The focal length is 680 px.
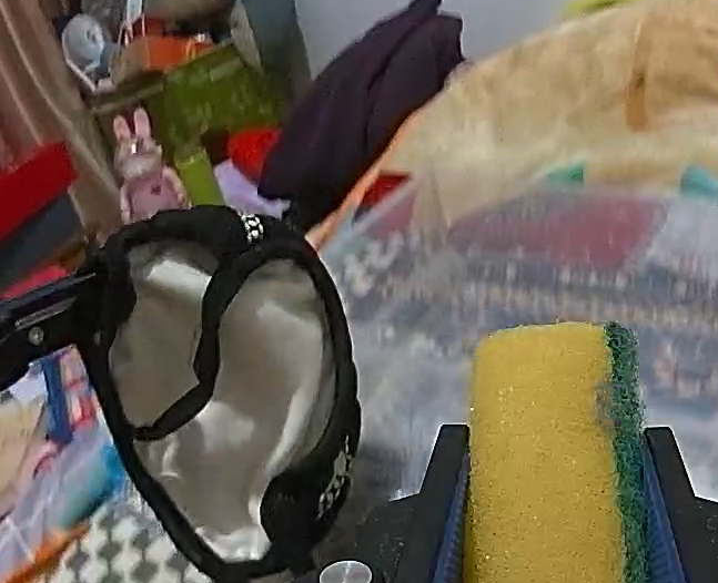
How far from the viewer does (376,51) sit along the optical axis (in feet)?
3.393

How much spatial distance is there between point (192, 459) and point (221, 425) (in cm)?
1.5

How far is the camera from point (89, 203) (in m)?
1.858

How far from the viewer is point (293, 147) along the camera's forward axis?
101.9 cm

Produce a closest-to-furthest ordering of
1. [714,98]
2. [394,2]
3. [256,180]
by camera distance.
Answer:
[714,98] < [256,180] < [394,2]

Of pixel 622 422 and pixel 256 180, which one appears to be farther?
pixel 256 180

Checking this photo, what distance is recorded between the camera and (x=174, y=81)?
166.0 cm

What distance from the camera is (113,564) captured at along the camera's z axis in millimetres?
315

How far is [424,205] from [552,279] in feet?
0.297

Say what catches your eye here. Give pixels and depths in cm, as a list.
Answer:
- small white pouch (225,415): 21.8 cm
- yellow sponge (542,503): 9.4 cm

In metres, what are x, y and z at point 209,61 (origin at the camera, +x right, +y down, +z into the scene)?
(-0.425, -0.598, 1.742)

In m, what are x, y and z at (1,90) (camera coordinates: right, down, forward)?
(-1.068, -0.549, 1.732)

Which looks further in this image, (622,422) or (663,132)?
(663,132)

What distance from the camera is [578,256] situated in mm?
418

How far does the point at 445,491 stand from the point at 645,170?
1.821 feet

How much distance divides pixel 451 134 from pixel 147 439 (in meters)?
0.708

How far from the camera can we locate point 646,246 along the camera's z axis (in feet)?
1.323

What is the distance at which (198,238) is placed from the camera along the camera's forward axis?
229mm
